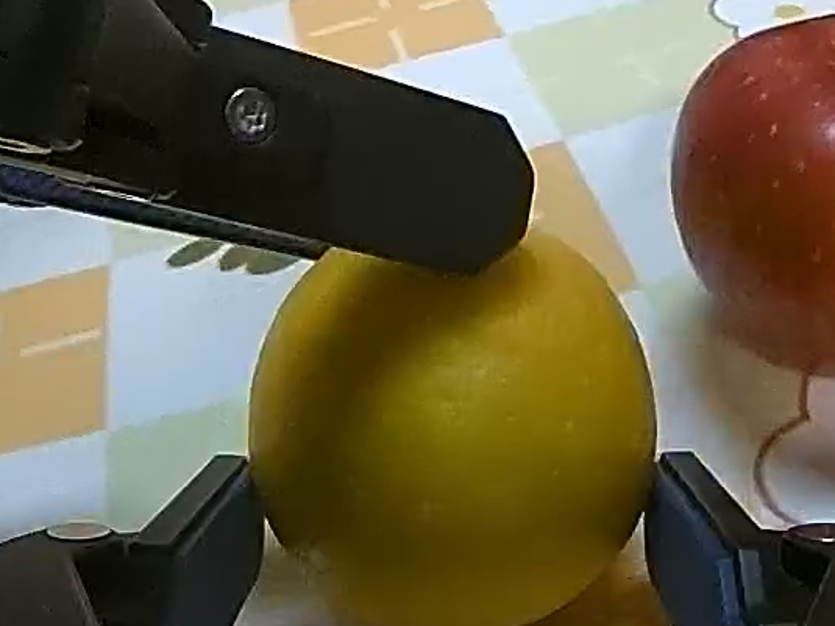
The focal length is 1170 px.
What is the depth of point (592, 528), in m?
0.127
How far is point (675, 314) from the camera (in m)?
0.218
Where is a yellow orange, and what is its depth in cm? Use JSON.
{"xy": [451, 442], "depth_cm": 12.0}
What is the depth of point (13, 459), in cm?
22.2
